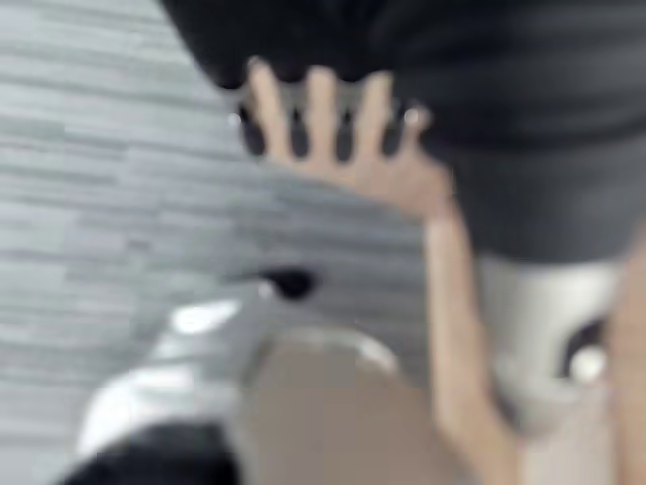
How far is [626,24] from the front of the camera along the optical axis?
0.072m

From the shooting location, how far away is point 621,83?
3.27 inches

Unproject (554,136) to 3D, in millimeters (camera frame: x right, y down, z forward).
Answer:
(68, -38, 97)

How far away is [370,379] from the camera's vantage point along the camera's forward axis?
0.743 ft

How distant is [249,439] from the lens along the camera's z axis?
15.5 cm

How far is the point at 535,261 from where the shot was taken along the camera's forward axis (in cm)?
13.0

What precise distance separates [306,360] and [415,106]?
0.610ft

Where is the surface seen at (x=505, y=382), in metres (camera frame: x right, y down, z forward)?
(0.102, 0.071, 0.185)

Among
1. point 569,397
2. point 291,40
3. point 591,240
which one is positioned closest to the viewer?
point 291,40

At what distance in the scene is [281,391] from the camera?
193 mm

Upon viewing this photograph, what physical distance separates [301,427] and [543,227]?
5.78 inches

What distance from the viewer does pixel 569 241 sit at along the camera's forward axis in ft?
0.393

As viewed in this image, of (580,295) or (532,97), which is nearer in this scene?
(532,97)

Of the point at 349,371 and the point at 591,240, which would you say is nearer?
the point at 591,240

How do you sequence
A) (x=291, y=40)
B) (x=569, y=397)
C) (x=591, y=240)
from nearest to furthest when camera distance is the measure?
(x=291, y=40) < (x=591, y=240) < (x=569, y=397)

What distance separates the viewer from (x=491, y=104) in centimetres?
9.6

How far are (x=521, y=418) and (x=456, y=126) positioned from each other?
7.20 inches

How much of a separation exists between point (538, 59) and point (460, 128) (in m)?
0.029

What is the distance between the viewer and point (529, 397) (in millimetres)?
182

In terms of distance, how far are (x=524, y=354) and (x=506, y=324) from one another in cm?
2.1

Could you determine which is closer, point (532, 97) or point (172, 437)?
point (532, 97)

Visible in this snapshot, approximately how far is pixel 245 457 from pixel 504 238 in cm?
14.7

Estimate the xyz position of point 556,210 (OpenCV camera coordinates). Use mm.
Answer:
(80, -18, 113)
